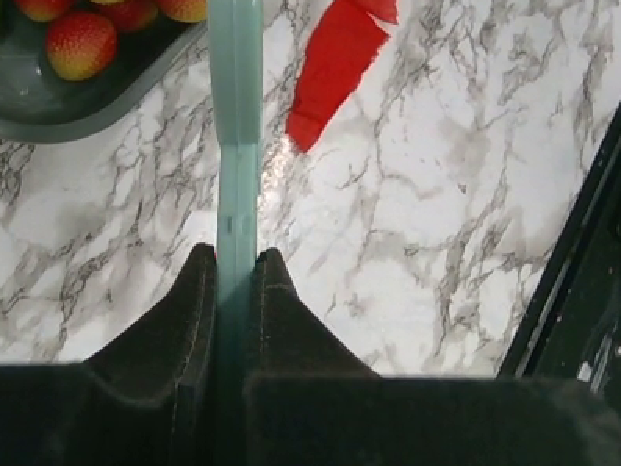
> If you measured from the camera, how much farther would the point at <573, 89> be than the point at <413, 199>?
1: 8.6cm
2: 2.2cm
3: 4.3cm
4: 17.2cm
1
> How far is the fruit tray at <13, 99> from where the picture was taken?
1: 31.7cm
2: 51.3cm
1
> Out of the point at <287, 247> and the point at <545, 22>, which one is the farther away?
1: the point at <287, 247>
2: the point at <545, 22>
2
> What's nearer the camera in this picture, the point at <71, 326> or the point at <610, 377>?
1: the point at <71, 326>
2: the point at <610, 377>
1
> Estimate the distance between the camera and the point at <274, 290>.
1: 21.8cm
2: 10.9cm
2
